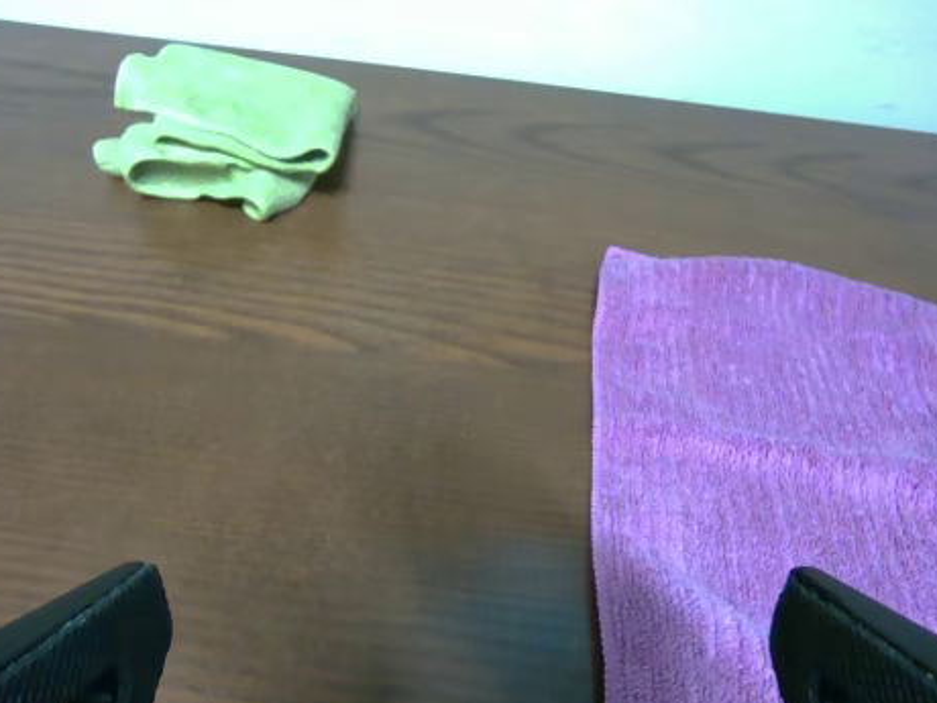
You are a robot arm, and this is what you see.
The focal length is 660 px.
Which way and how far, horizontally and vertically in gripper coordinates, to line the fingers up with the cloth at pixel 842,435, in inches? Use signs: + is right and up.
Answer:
+7.1, -3.7
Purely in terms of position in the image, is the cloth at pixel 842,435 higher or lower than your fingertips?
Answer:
higher
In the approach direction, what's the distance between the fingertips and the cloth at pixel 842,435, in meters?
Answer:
0.198
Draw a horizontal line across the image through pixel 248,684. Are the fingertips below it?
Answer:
no
